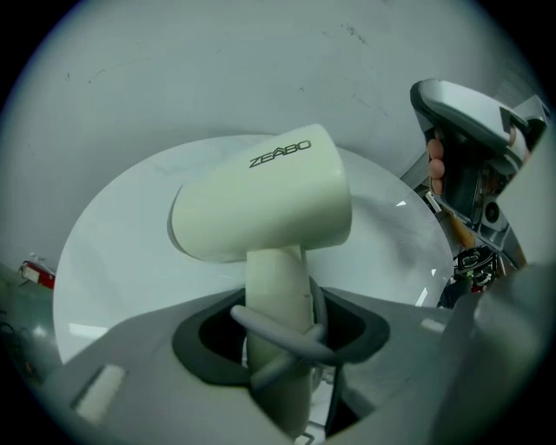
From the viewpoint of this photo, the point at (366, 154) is 43.0 centimetres away.
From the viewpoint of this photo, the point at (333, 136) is 33.4 centimetres away.
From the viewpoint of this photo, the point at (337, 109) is 26.4 centimetres away.
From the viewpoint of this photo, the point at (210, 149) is 20.3 centimetres away.
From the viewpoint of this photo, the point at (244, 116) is 22.6 centimetres away.
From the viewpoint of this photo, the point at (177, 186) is 14.9 centimetres away.
